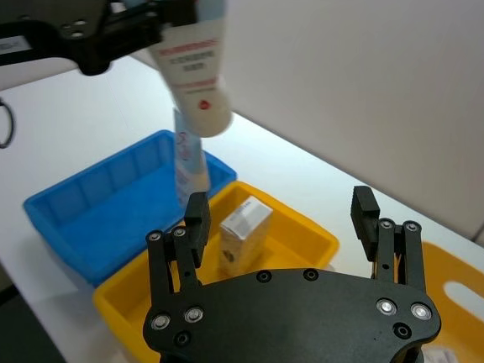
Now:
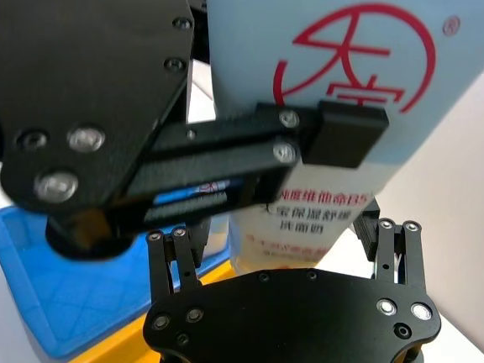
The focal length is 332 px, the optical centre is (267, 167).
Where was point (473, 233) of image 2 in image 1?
[405, 132]
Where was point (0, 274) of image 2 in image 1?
[39, 254]
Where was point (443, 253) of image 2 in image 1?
[390, 157]
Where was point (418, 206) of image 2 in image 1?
[361, 124]
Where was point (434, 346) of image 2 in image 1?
hidden
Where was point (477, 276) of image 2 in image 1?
[418, 167]
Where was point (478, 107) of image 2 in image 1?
[378, 27]
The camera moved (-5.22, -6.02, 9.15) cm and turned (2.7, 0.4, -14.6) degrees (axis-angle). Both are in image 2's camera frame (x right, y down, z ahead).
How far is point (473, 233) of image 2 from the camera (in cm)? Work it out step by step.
Match in image 1: (405, 132)
Lens distortion: small
With the camera's turn undone = (405, 132) rotated by (-2.7, -0.4, 14.6) degrees = (404, 183)
Disparity in x = 404 - 473 = -69 px
Pixels from centre = 404 - 267 = 137 px
Depth = (focal length × move right - pixels from centre × move ahead) / disparity = (332 × (-5.22) - 137 × 9.15) / (-69) = (-1733.04 - 1253.55) / (-69) = -2986.59 / (-69) = 43.3 cm
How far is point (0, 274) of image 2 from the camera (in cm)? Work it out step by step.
Match in image 1: (39, 254)
Lens distortion: small
With the camera's turn undone = (39, 254) rotated by (-2.7, -0.4, 14.6) degrees = (17, 209)
Disparity in y = 209 - 274 = -65 px
Pixels from centre = 209 - 167 = 42 px
Depth = (focal length × move down - pixels from centre × move ahead) / disparity = (332 × (-6.02) - 42 × 9.15) / (-65) = (-1998.64 - 384.3) / (-65) = -2382.94 / (-65) = 36.7 cm
